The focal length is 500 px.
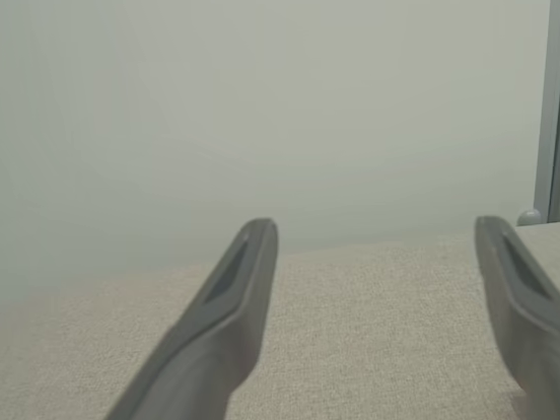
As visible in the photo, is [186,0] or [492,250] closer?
[492,250]

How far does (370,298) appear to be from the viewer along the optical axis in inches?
15.93

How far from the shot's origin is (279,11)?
2.081 ft

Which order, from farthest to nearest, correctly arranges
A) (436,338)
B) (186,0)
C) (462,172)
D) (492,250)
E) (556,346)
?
(462,172) > (186,0) > (436,338) > (492,250) > (556,346)

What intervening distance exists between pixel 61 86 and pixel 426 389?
0.589m

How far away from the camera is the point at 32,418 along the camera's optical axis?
1.193ft

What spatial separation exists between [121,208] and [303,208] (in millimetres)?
254

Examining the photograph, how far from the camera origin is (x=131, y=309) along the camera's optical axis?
464 mm

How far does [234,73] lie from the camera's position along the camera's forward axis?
670mm

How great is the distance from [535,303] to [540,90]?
70.7cm

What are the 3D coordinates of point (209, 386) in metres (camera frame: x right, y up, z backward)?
(-0.009, -0.024, -0.075)

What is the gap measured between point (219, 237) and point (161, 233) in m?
0.081

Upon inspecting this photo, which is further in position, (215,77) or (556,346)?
(215,77)

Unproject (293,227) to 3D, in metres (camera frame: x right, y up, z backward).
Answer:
(0.023, -0.027, -0.767)

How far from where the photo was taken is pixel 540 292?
80 millimetres

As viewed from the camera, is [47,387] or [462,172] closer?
[47,387]

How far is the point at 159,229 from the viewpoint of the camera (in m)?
0.773

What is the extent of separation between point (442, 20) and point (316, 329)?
1.527 feet

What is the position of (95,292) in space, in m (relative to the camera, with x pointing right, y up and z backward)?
(-0.165, -0.075, -0.508)

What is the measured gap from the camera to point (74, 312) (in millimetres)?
480

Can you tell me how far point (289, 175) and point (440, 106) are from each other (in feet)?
0.792

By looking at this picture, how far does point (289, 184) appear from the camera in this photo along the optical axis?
0.739 m

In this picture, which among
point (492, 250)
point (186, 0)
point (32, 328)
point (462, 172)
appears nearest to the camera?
point (492, 250)
